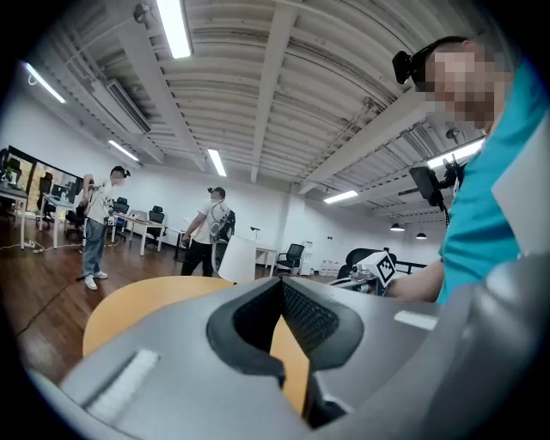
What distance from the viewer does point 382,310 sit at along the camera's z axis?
0.05 m

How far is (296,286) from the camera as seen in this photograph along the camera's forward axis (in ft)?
0.30

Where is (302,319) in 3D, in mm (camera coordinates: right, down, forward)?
(17, 73, 76)

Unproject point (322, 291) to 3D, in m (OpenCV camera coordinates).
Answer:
(0.031, 0.053, 0.079)

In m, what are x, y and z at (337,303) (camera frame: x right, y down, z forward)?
(0.034, 0.052, 0.063)

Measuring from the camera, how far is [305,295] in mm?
77

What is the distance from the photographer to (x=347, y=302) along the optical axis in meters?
0.06

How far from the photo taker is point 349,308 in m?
0.06

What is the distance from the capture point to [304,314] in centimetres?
7.5

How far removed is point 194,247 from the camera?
148.7 centimetres

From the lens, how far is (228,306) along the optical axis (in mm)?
61

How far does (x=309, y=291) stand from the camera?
0.263 ft
